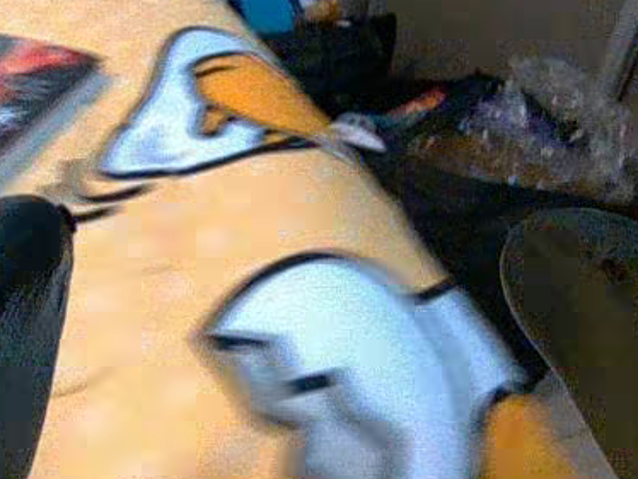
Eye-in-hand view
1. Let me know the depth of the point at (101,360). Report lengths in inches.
9.2 inches
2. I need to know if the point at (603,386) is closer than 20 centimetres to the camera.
yes
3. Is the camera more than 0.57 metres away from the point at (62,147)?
no
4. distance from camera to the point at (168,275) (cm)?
26.4 centimetres
